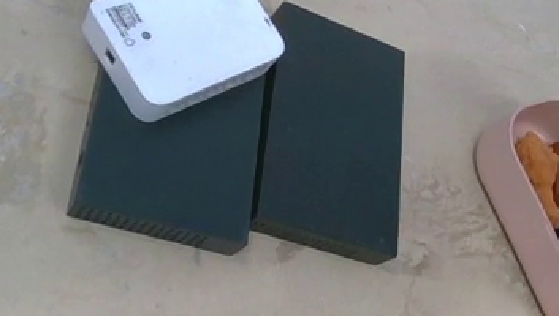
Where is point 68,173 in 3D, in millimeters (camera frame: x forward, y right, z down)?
(379, -119, 9)

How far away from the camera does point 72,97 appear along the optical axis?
0.398 metres

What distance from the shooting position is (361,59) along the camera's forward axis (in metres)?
0.483

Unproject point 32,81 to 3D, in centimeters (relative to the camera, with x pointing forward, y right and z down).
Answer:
(39.1, -14.3, -4.4)

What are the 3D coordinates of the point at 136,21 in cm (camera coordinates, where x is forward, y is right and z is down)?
(38.2, -8.0, -7.5)

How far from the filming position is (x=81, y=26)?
42.0cm

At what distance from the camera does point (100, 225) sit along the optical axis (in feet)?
1.231

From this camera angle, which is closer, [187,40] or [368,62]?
[187,40]

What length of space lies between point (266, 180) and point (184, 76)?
0.078 metres

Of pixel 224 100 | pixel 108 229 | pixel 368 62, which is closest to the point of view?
pixel 108 229

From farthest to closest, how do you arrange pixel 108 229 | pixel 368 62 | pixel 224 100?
pixel 368 62, pixel 224 100, pixel 108 229

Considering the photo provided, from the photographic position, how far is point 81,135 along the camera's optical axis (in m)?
0.392

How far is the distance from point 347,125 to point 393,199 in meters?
0.057

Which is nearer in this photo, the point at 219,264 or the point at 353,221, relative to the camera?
the point at 219,264

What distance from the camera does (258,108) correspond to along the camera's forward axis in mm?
426

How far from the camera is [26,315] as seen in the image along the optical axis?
336mm

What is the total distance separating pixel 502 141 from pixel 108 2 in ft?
0.954

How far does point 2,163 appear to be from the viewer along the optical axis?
1.193ft

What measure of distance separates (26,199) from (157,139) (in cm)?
7.9

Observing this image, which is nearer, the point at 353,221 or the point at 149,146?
the point at 149,146

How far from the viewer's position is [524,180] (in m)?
0.487

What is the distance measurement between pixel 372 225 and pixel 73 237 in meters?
0.184

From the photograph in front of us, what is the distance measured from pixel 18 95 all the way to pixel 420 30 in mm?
321
